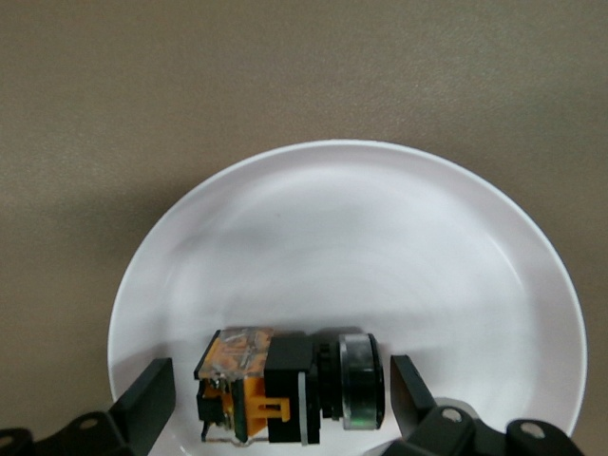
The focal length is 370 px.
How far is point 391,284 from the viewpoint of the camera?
149mm

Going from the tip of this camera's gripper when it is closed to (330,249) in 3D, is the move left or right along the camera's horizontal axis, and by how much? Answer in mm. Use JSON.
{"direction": "right", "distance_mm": 20}

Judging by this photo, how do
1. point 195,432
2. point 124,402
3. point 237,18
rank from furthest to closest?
point 195,432
point 237,18
point 124,402

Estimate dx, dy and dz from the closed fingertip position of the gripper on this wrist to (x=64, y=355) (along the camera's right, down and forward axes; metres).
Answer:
(-0.101, -0.001, 0.004)

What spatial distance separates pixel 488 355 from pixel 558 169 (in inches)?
3.12

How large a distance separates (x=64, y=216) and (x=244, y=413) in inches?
4.37

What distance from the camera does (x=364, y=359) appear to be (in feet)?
0.43

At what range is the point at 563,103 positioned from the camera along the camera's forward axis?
13.6 cm

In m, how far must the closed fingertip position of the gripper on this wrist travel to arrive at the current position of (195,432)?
0.05

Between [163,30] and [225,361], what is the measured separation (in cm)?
12.6

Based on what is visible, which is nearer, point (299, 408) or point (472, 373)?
point (299, 408)

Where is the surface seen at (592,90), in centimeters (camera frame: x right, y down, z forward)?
(10.5, -5.1, 13.4)

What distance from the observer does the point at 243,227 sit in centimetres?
14.6

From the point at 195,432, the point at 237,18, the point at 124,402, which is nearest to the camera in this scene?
the point at 124,402

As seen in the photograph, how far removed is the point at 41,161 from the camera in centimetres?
15.1

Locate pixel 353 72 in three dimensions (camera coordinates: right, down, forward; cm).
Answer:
(1.8, -5.9, 13.8)

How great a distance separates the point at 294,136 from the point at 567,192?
10.8 centimetres

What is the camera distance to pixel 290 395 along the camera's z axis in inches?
4.92

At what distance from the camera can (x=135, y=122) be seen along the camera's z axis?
14.5 cm

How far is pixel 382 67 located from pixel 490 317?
107 mm

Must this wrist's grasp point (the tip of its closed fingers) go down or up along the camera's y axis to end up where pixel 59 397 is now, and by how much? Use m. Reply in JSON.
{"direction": "down", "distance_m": 0.020}

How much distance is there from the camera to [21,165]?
0.497 ft

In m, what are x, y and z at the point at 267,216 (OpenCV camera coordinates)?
(-0.015, -0.005, 0.144)

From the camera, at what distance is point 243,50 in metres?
0.14

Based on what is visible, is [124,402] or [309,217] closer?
[124,402]

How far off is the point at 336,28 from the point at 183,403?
167 mm

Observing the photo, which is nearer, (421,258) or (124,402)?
(124,402)
